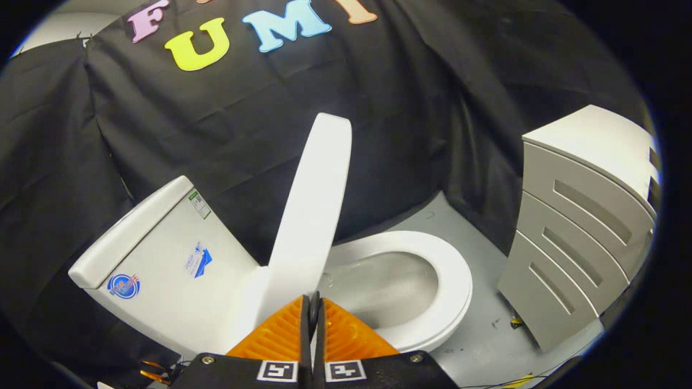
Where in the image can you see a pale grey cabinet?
[578, 233]

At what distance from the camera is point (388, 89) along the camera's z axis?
1.048m

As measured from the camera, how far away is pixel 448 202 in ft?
3.936

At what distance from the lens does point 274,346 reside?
80 mm

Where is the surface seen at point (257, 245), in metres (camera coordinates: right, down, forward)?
(-0.459, 0.305, 1.151)

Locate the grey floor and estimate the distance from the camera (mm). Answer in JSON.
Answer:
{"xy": [482, 342], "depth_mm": 503}

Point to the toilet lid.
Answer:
(313, 204)

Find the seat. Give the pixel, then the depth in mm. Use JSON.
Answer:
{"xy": [448, 277], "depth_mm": 365}

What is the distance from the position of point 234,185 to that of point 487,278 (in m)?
1.166

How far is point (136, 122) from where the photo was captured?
739mm

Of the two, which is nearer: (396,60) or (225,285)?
(225,285)

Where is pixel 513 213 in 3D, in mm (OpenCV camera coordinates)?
(761, 88, 865)

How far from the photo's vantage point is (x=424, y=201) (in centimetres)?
130.3

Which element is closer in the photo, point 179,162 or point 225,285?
point 225,285

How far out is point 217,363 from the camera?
0.055 m

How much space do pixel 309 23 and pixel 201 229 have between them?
3.778ft

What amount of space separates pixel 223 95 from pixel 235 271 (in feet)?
2.906

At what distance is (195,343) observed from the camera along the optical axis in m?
0.241

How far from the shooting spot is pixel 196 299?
304 mm

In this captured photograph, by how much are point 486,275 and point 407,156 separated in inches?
30.02
